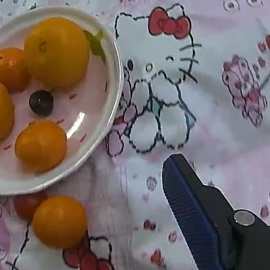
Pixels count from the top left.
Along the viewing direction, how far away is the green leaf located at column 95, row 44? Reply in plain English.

The camera's distance to the green leaf located at column 95, row 44 comes out to 0.267 m.

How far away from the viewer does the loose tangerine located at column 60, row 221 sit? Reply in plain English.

From the lens, the loose tangerine located at column 60, row 221 is about 0.203 m away.

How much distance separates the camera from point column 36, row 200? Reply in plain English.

The distance from the camera to point column 36, row 200 is 0.226 m.

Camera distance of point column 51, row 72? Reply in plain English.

Point column 51, row 72 is at a depth of 0.242 m.

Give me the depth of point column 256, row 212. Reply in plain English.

In camera coordinates, point column 256, row 212 has a depth of 0.188 m.

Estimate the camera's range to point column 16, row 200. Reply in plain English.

The camera sees point column 16, row 200 at a depth of 0.230 m.

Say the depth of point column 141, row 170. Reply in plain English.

Point column 141, row 170 is at a depth of 0.222 m.

